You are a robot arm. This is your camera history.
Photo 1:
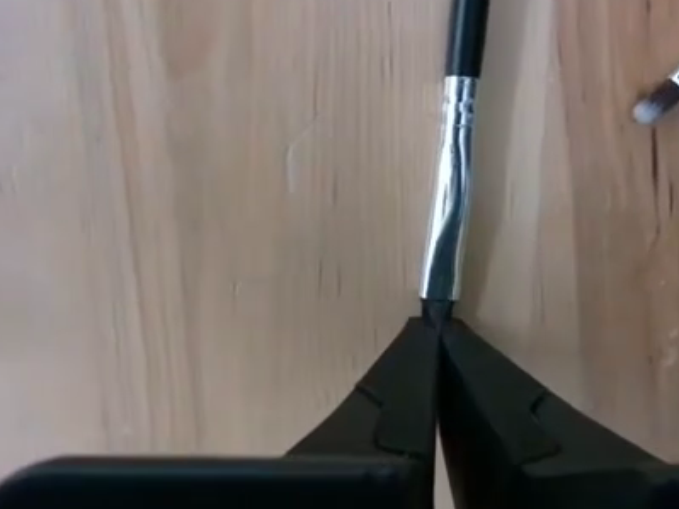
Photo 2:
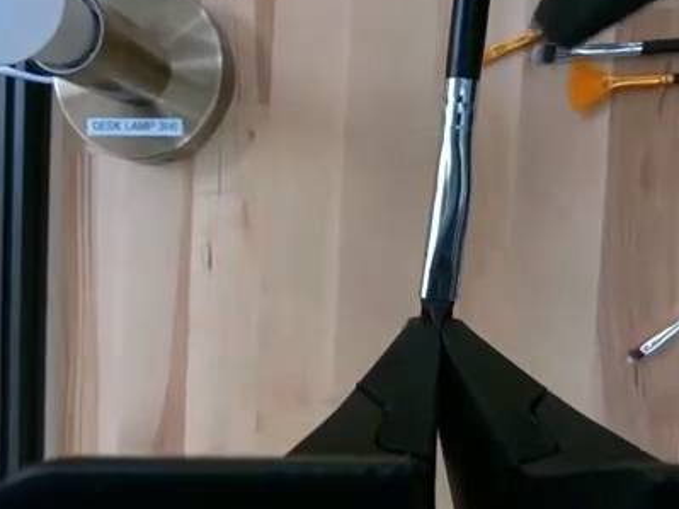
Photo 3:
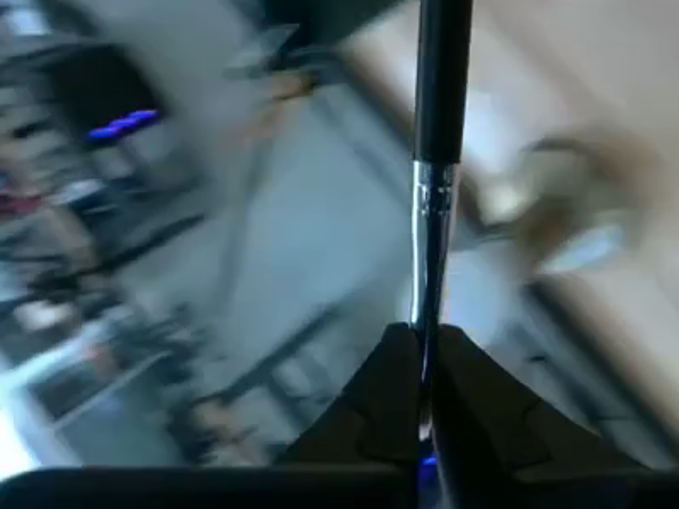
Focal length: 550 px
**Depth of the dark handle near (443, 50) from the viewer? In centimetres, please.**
8 cm

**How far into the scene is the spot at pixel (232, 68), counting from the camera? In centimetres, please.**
253 cm

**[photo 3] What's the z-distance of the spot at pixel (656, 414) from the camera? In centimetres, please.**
42 cm

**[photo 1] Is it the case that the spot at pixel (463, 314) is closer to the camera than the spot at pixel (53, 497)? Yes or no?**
no

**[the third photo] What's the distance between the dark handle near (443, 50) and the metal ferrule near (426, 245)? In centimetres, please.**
3 cm

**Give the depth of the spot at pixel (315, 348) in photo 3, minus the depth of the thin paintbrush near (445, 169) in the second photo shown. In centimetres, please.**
333 cm

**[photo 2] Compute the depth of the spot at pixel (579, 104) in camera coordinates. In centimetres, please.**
26 cm

